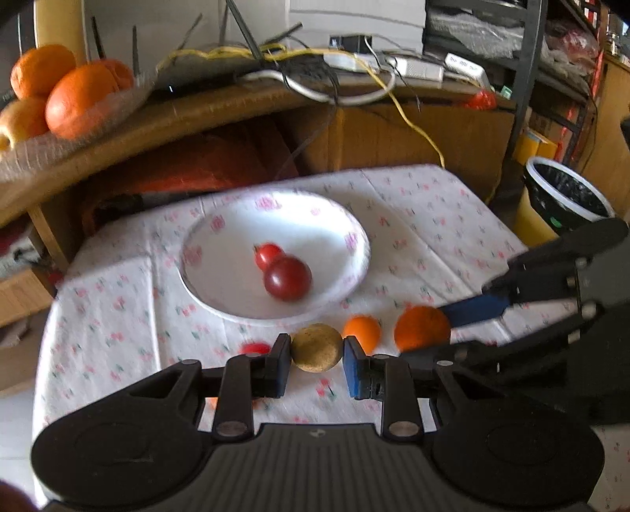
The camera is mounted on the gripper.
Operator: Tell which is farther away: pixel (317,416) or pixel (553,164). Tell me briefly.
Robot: Pixel (553,164), I'd say.
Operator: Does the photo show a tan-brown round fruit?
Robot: yep
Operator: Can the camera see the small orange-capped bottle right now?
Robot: nope
